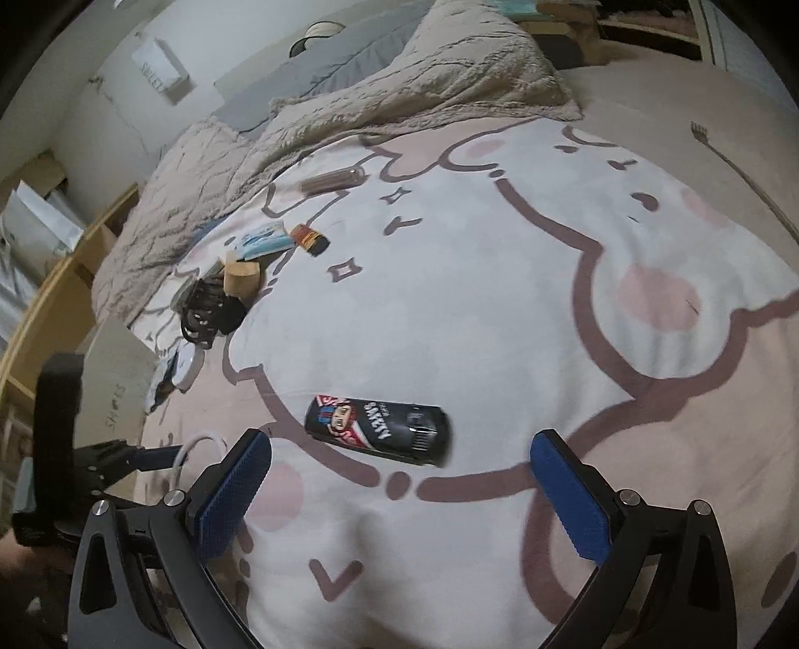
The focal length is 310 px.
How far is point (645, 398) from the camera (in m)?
0.09
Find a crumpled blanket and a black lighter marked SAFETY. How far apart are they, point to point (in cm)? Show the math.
Crumpled blanket: pixel (400, 95), depth ≈ 32.4 cm
Black lighter marked SAFETY: pixel (380, 430), depth ≈ 13.8 cm
Gap across the image ≈ 38.2 cm
Depth gap = 32.4 - 13.8 = 18.6 cm
Total distance = √(gap across the image² + depth gap²) = √(38.2² + 18.6²) = 42.5 cm
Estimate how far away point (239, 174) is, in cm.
49.7
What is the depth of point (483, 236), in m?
0.19
